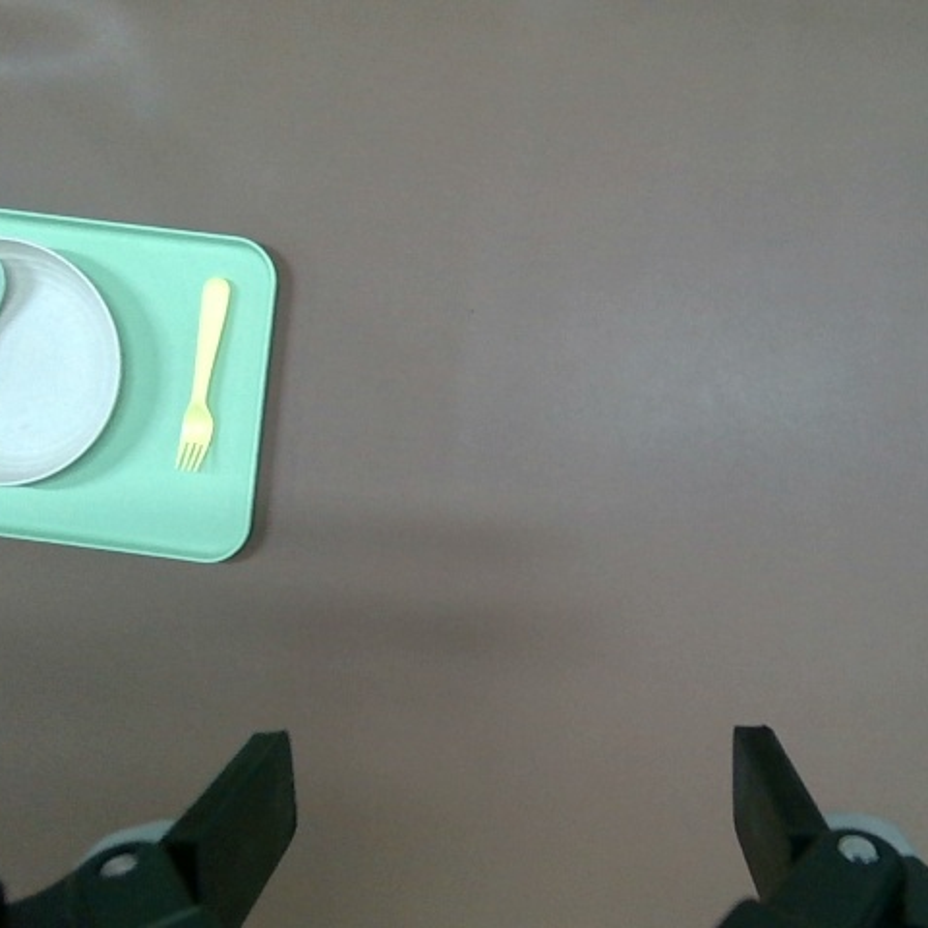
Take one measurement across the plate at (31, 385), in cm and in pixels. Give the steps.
Real size ≈ 19.3 cm
Edge pixels: (30, 244), (30, 482)
Size in pixels = 482 - 244 = 238 px
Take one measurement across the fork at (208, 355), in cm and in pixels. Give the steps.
Real size ≈ 15.8 cm
Edge pixels: (191, 470), (221, 279)
Size in pixels = sqrt((221 - 191)^2 + (470 - 279)^2) = 193 px
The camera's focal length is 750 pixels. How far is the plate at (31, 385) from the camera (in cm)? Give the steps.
Depth = focal length * real size / size in pixels = 750 * 19.3 / 238 = 60.8 cm
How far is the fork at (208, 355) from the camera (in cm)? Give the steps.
Depth = focal length * real size / size in pixels = 750 * 15.8 / 193 = 61.4 cm
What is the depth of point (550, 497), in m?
0.611
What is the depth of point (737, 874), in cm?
61.8
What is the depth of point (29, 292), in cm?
60.9
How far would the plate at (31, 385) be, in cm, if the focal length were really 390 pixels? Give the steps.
Depth = focal length * real size / size in pixels = 390 * 19.3 / 238 = 31.6 cm
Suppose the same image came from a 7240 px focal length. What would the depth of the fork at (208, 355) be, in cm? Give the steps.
Depth = focal length * real size / size in pixels = 7240 * 15.8 / 193 = 592.7 cm
